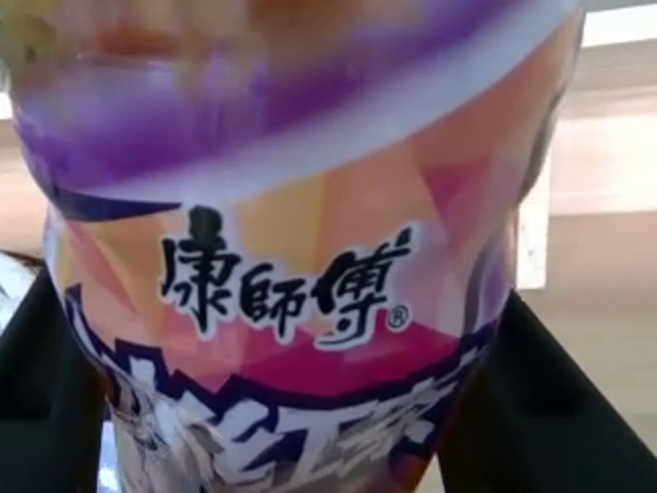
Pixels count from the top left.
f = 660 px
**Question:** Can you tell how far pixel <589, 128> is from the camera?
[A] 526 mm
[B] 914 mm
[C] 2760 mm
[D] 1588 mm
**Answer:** [A] 526 mm

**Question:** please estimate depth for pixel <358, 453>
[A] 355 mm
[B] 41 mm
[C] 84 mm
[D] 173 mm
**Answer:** [C] 84 mm

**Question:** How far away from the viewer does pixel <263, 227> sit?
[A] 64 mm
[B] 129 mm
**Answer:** [A] 64 mm

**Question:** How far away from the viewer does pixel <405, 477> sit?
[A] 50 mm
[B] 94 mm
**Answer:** [B] 94 mm

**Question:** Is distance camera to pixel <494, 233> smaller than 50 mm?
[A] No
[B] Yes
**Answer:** [A] No

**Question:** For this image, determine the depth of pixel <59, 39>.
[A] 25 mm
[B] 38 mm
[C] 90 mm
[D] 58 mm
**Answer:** [D] 58 mm

